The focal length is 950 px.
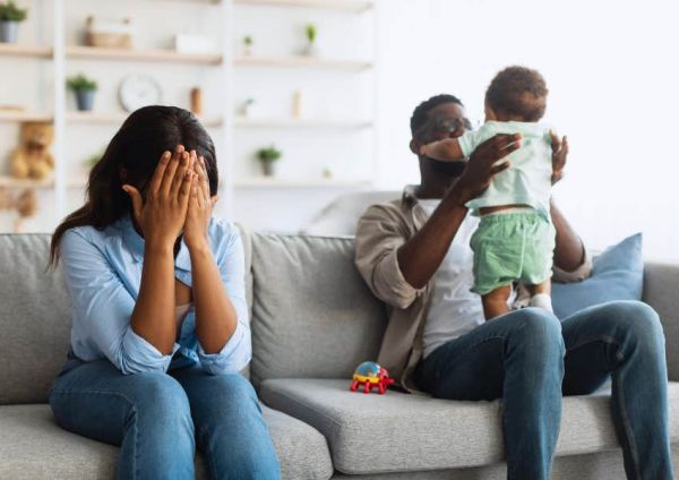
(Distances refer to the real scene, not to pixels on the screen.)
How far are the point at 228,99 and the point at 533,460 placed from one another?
13.6 ft

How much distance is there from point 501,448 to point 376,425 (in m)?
0.29

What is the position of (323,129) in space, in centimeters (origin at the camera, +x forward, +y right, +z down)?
(620, -11, -72)

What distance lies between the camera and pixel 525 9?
189 inches

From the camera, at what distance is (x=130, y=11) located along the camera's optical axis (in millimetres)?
5738

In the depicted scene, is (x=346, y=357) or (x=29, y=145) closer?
(x=346, y=357)

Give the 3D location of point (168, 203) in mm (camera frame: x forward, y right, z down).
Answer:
(1739, -315, -68)

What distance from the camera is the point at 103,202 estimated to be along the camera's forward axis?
187 cm

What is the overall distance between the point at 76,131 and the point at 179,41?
0.82 metres

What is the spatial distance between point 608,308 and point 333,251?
0.76 meters

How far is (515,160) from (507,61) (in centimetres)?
275

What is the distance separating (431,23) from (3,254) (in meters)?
4.07

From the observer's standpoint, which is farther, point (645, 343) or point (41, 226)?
point (41, 226)

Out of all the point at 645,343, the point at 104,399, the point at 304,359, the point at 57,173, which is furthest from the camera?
the point at 57,173

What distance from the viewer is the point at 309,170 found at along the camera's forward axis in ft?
20.4

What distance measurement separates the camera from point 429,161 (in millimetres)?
2486

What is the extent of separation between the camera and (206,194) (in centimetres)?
181

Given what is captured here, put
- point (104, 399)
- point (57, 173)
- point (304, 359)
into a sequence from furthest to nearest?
point (57, 173) → point (304, 359) → point (104, 399)

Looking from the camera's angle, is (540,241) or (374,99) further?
(374,99)

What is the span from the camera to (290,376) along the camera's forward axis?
242 centimetres

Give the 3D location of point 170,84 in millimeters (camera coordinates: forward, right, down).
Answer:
(5828, -1042, -958)

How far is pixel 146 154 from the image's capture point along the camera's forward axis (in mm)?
1809

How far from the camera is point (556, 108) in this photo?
14.4ft
